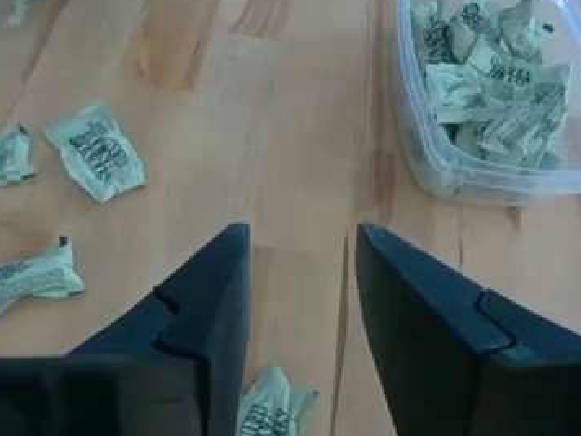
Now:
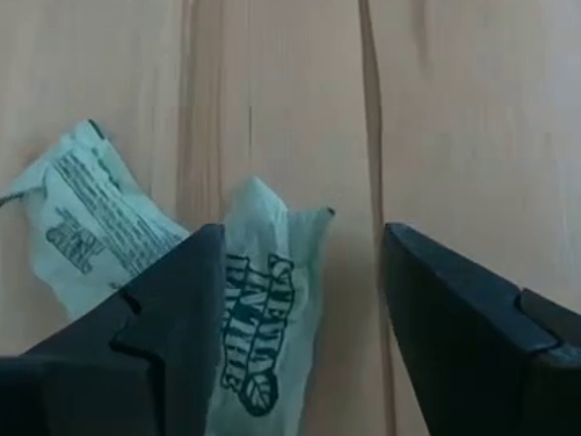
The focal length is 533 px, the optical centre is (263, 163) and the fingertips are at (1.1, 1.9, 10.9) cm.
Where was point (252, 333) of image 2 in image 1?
out of view
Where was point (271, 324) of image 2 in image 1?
out of view
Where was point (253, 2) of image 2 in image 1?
[286, 264]
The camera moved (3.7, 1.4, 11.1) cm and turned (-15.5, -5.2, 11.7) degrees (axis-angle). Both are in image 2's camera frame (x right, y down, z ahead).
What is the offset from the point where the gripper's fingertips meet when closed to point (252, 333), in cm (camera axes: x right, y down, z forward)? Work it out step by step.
Same point in image 1: out of view, so can't triangulate
Depth ≈ 10.0 cm
Right of the camera = (x − centre x) × depth / focal length = (252 − 263) × 10.0 / 533 = -0.2 cm
Down from the camera = (y − centre y) × depth / focal length = (333 − 163) × 10.0 / 533 = 3.2 cm
From the fingertips = (right, down, depth) − fingertips = (-0.2, 3.2, 10.0) − (1.1, 1.9, 10.9) = (-1.3, 1.3, -0.9) cm
Is that point where the fingertips would close? yes
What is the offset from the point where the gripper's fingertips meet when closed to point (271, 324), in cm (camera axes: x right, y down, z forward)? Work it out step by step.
Same point in image 1: out of view, so can't triangulate
Depth ≈ 10.2 cm
Right of the camera = (x − centre x) × depth / focal length = (271 − 263) × 10.2 / 533 = 0.2 cm
Down from the camera = (y − centre y) × depth / focal length = (324 − 163) × 10.2 / 533 = 3.1 cm
From the fingertips = (right, down, depth) − fingertips = (0.2, 3.1, 10.2) − (1.1, 1.9, 10.9) = (-0.9, 1.2, -0.7) cm
Is that point where the fingertips would close? yes
